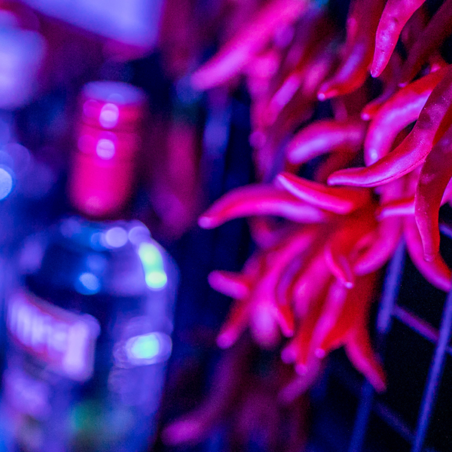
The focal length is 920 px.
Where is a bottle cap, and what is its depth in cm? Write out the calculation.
Location: (106, 148)
Opposite edges: (95, 217), (117, 82)
Span in the image = sqrt((117 - 95)^2 + (217 - 82)^2) = 137 px
True span ≈ 7.3 cm
Depth = focal length * true span / span in the image = 920 * 7.3 / 137 = 49.0 cm
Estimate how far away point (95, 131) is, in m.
0.485
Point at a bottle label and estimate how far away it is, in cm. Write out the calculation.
Location: (52, 335)
Opposite edges: (8, 302), (91, 362)
Span in the image = sqrt((91 - 8)^2 + (362 - 302)^2) = 102 px
True span ≈ 5.8 cm
Depth = focal length * true span / span in the image = 920 * 5.8 / 102 = 52.3 cm
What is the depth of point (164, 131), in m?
0.593
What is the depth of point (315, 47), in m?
0.414
